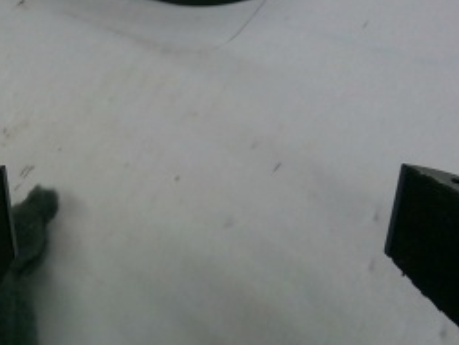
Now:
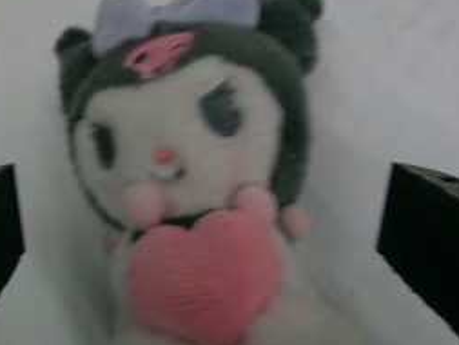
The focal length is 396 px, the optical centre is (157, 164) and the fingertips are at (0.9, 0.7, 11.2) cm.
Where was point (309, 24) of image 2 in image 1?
[42, 227]
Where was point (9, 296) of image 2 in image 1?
out of view
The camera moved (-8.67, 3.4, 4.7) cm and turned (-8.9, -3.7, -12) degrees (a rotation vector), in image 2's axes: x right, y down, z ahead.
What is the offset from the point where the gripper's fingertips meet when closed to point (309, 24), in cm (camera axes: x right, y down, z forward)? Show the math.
Match in image 1: (42, 227)
Lens distortion: small
Corrected for the turn = (42, 227) rotated by (8.9, 3.7, 12) degrees = (66, 143)
Parallax in x = 66 − 309 = -243 px
Pixels from centre = 66 − 157 = -91 px
Depth = (focal length × move right − pixels from centre × move ahead) ÷ parallax = (396 × (-8.67) − (-91) × 4.7) ÷ (-243) = (-3433.32 − (-427.7)) ÷ (-243) = -3005.62 ÷ (-243) = 12.4 cm
Right of the camera = (x − centre x) × depth ÷ focal length = (309 − 157) × 12.4 ÷ 396 = 4.8 cm
Down from the camera = (y − centre y) × depth ÷ focal length = (24 − 164) × 12.4 ÷ 396 = -4.4 cm
From the fingertips = (right, down, depth) − fingertips = (4.8, -4.4, 12.4) − (0.9, 0.7, 11.2) = (3.9, -5.1, 1.2) cm
Would the fingertips close on that exact spot? no
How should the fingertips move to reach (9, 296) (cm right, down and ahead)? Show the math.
Match in image 1: out of view, so can't triangulate
Depth by eye ≈ 13.4 cm
Right of the camera = (x − centre x) × depth ÷ focal length = (9 − 157) × 13.4 ÷ 396 = -5.0 cm
Down from the camera = (y − centre y) × depth ÷ focal length = (296 − 164) × 13.4 ÷ 396 = 4.5 cm
From the fingertips = (right, down, depth) − fingertips = (-5.0, 4.5, 13.4) − (0.9, 0.7, 11.2) = (-5.9, 3.8, 2.2) cm
Would the fingertips close on that exact spot? no
